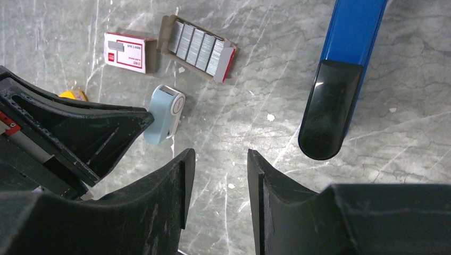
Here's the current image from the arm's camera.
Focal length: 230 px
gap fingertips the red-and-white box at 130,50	18.9 centimetres
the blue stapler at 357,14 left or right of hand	Right
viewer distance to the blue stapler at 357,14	13.4 centimetres
